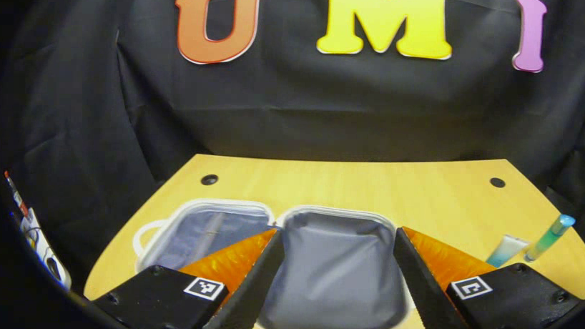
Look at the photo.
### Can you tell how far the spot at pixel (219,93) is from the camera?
About 57.9 centimetres from the camera.

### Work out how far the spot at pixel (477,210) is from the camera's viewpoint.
Around 37.4 centimetres.

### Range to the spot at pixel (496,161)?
Around 50.0 centimetres.

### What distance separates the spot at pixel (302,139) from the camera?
The depth is 61.5 centimetres.

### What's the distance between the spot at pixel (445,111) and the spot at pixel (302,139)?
The distance is about 39.7 centimetres.

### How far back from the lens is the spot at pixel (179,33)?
50.0 centimetres.

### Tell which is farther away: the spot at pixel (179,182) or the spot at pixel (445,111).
The spot at pixel (179,182), by depth.

